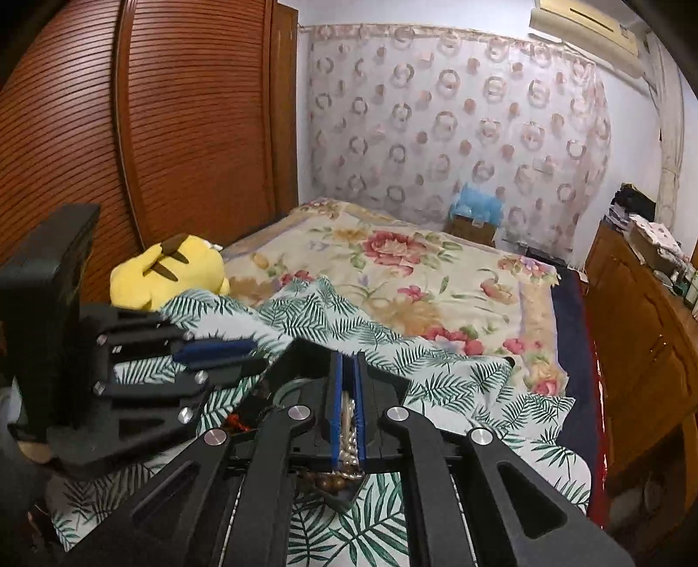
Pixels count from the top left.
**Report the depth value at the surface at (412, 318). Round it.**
approximately 31 in

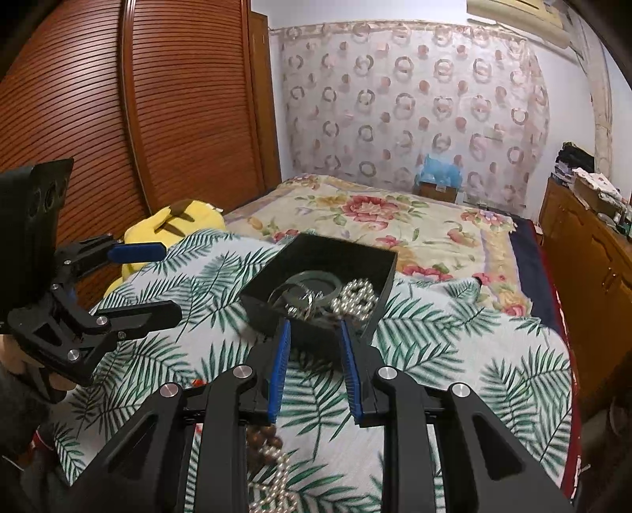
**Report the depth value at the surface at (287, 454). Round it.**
approximately 6 in

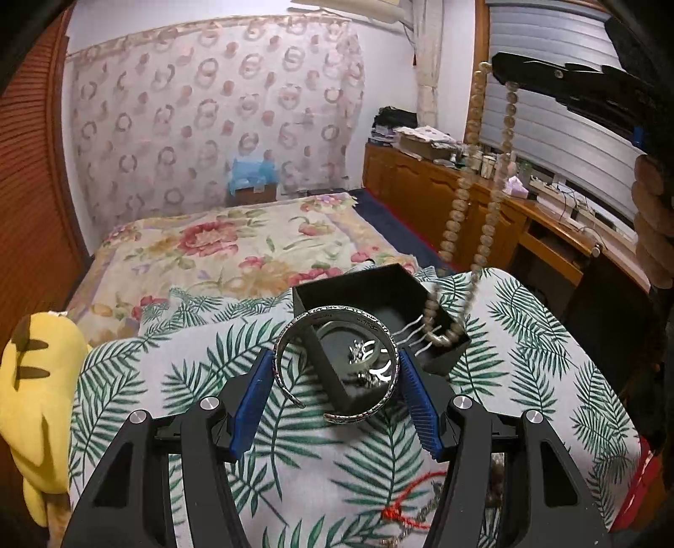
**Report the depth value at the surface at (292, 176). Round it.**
approximately 76 in

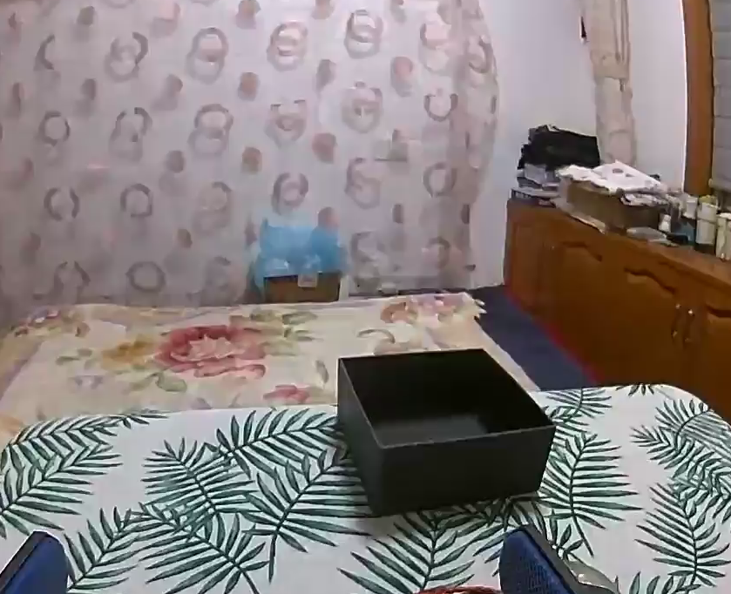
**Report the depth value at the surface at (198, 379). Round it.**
approximately 43 in

